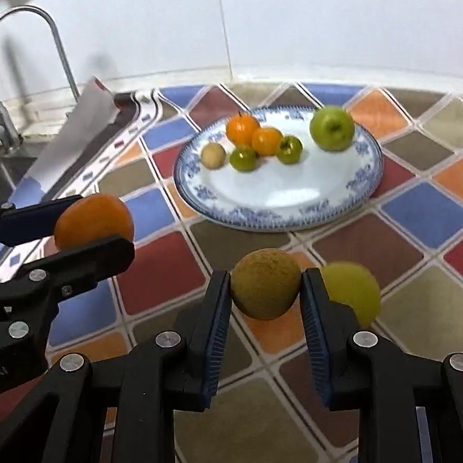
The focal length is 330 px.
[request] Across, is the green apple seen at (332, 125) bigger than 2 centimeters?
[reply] Yes.
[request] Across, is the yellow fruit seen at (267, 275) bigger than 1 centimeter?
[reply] Yes.
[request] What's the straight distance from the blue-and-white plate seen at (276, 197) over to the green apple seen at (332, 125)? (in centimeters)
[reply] 9.8 centimeters.
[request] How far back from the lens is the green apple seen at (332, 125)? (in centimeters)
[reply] 32.9 centimeters.
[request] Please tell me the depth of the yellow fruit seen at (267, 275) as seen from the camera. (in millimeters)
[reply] 110 millimeters.
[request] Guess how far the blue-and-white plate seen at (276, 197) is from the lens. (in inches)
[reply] 11.9 inches.
